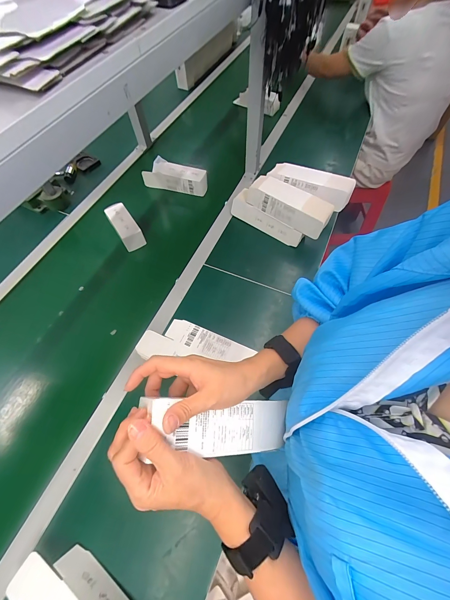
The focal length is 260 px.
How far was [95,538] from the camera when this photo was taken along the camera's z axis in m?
0.451

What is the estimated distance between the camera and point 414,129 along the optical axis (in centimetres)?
110.6

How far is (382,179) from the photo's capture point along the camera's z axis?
1293 mm

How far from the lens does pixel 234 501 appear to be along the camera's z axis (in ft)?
0.808

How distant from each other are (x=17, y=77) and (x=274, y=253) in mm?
616

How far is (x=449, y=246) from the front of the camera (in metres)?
0.172

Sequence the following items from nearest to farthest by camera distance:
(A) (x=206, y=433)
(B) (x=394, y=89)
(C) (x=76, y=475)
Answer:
(A) (x=206, y=433)
(C) (x=76, y=475)
(B) (x=394, y=89)

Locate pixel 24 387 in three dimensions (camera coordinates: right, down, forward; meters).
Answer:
(-0.458, 0.200, 0.593)

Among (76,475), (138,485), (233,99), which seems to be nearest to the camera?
(138,485)

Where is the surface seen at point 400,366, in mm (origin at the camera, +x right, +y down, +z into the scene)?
(109, 41, 162)

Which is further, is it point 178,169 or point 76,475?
point 178,169

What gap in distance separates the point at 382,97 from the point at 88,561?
63.41 inches

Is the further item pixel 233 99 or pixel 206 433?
pixel 233 99

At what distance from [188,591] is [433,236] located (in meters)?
0.606

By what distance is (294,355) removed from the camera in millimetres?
322

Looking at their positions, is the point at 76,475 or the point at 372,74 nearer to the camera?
the point at 76,475

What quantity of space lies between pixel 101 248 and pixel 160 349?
0.555 m

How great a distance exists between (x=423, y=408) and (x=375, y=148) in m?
1.347

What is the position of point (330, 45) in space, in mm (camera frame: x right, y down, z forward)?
(631, -1518, 1551)

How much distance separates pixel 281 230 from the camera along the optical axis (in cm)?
75.0

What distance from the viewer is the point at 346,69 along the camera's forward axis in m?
1.081

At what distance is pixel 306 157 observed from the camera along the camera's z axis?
4.237ft

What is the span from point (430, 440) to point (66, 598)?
55.7cm
